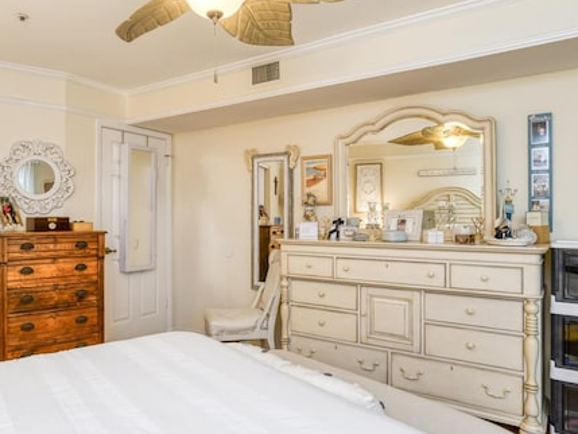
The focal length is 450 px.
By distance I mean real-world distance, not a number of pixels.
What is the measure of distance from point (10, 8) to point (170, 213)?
2659 mm

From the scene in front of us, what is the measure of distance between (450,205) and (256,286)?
74.9 inches

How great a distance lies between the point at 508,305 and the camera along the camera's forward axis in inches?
111

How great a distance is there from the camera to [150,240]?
4729 mm

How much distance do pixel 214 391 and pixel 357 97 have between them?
271 cm

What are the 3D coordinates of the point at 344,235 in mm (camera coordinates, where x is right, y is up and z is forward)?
(418, -144, 3608)

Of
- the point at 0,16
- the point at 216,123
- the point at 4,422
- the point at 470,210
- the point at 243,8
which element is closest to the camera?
the point at 4,422

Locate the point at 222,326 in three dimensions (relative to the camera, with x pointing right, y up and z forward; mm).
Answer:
(-544, -897, 3641)

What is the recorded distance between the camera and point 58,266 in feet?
11.1

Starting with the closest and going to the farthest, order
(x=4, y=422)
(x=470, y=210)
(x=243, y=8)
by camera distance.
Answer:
(x=4, y=422) → (x=243, y=8) → (x=470, y=210)

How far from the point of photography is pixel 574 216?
10.1 ft

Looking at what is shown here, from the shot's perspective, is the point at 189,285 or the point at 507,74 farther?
the point at 189,285

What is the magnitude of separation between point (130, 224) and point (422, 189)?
2.81 meters

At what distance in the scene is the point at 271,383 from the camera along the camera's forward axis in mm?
1587

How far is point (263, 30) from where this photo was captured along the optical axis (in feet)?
6.77

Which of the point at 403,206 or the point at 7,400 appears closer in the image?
the point at 7,400

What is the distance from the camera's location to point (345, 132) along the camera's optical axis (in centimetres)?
387

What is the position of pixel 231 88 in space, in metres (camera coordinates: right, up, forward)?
(-0.49, 1.07, 3.76)

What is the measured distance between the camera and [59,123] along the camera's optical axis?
3.93 m

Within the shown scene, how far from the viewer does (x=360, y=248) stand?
128 inches

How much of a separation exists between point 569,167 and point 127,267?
3.75 meters

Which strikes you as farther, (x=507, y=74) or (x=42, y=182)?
(x=42, y=182)

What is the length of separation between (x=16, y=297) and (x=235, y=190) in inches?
86.7
